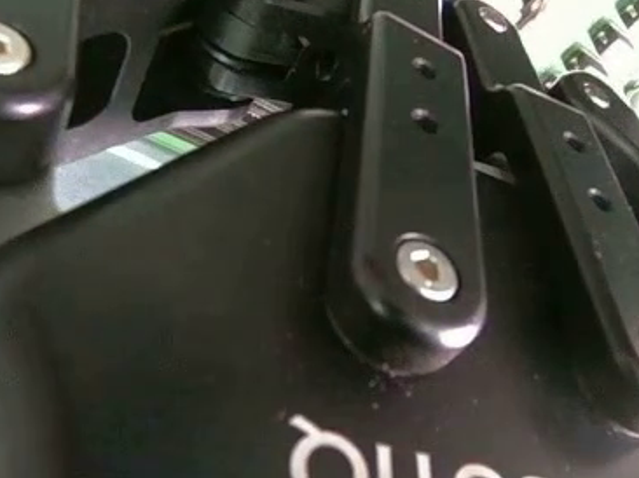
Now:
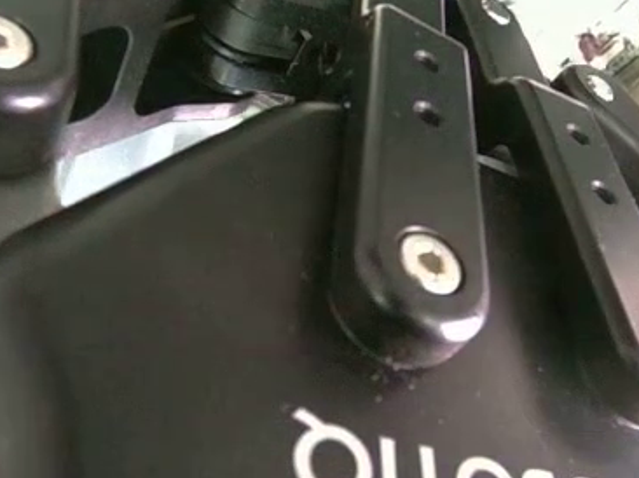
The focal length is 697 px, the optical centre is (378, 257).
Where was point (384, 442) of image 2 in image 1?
moved
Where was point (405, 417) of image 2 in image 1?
moved
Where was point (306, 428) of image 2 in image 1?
moved
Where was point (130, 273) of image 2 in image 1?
on the gripper
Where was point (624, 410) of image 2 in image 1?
moved
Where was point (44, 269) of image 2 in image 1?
on the gripper
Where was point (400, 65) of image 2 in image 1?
on the gripper
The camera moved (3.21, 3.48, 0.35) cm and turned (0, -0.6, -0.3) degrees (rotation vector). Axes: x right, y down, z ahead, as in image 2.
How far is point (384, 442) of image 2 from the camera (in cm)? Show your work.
In image 1: it moved, so can't triangulate
Depth: about 6.6 cm
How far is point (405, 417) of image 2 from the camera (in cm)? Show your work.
In image 1: it moved, so can't triangulate
Depth: about 6.9 cm
